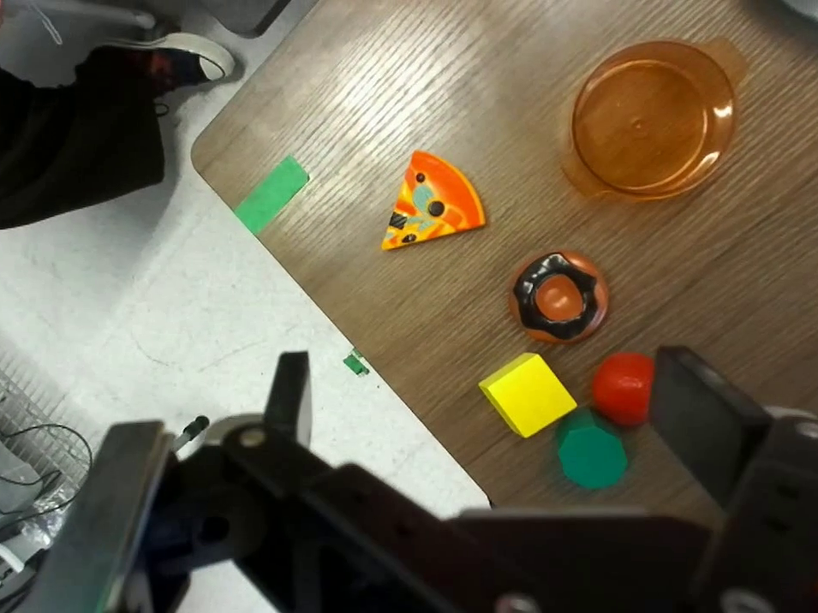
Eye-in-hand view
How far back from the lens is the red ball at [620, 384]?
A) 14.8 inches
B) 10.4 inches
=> A
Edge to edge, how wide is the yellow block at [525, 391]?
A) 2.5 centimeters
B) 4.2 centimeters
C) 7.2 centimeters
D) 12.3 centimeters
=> B
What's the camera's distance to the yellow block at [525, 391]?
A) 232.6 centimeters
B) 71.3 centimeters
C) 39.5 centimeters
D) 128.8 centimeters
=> C
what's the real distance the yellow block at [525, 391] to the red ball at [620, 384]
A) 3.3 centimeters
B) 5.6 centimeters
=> B
